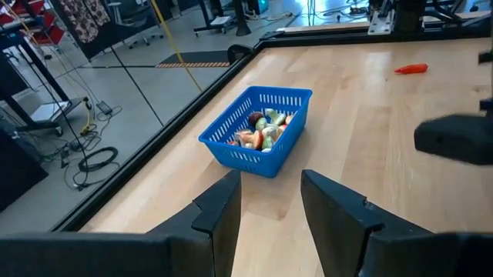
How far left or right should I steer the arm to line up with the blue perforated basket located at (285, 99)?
4.8 cm right

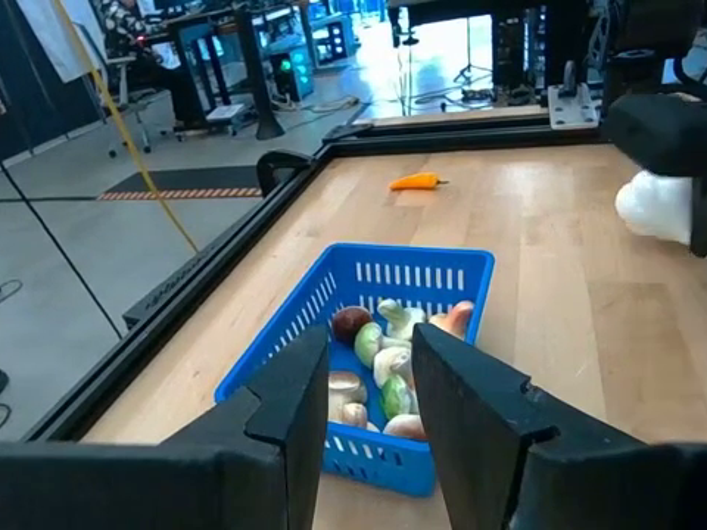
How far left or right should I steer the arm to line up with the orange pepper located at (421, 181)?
9.0 cm right

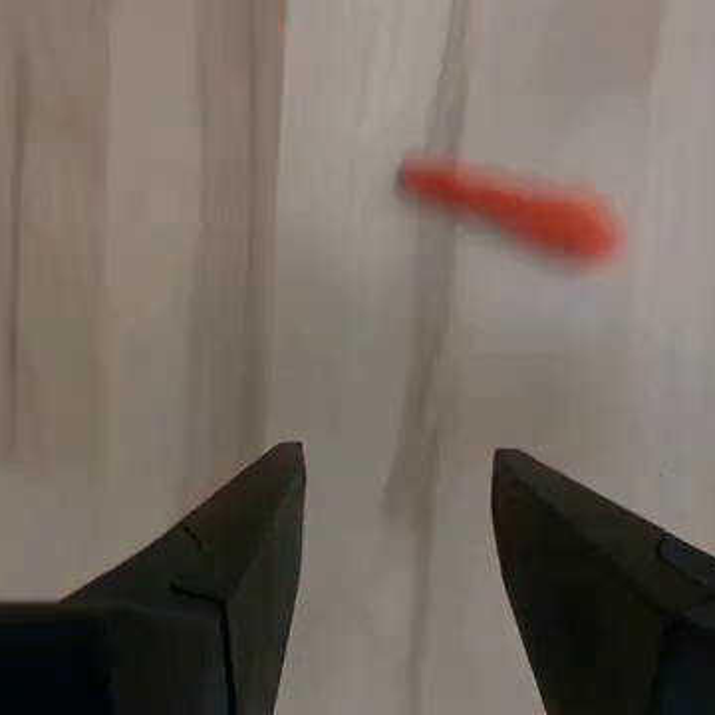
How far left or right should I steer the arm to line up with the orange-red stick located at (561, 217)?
4.4 cm right

